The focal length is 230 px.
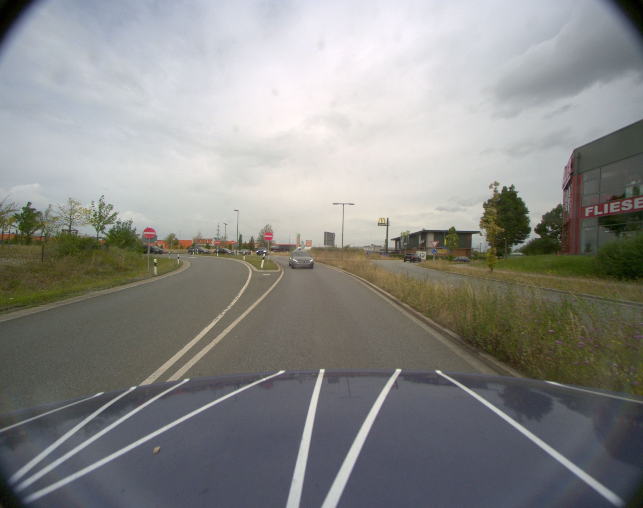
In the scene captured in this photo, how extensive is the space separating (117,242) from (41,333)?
2879 cm

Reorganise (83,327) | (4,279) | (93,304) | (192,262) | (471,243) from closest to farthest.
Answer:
(83,327) → (93,304) → (4,279) → (192,262) → (471,243)

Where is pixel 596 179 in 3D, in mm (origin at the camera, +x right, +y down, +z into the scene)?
(25429, -7085, 20955)

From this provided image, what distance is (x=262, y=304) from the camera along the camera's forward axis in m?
7.12

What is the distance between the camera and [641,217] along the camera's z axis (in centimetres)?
1775

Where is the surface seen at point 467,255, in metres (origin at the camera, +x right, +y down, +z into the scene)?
(44.66, -0.32, 69.62)

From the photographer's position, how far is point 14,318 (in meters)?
6.16

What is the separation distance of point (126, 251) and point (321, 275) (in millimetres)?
22635

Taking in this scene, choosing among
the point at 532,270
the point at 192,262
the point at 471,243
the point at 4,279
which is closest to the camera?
the point at 4,279

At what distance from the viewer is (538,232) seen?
3568 cm

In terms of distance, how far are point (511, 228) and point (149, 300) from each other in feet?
101

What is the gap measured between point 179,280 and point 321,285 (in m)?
8.45

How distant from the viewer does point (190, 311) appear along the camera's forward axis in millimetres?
6474

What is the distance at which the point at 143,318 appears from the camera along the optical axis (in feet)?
19.5

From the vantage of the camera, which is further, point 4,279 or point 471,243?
point 471,243

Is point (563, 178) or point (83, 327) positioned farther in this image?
point (563, 178)

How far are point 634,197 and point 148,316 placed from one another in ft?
108

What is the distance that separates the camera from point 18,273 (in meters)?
10.8

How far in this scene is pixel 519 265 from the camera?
20.5 metres

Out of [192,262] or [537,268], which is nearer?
[537,268]

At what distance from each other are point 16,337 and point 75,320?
110 centimetres

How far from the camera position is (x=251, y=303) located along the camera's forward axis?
288 inches

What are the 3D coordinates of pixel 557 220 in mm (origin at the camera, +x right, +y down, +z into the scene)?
(35179, -5454, 33825)
